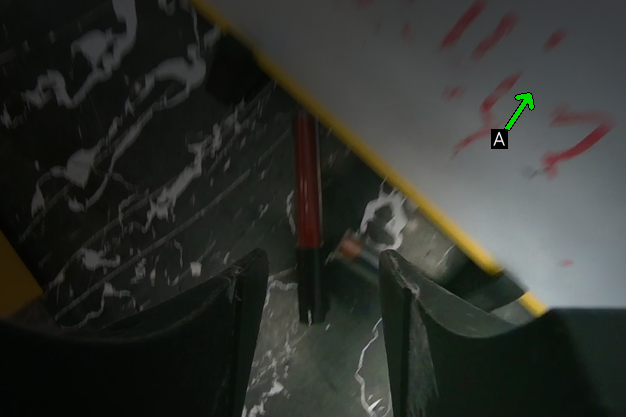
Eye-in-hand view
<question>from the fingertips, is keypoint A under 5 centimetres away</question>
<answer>Nope.</answer>
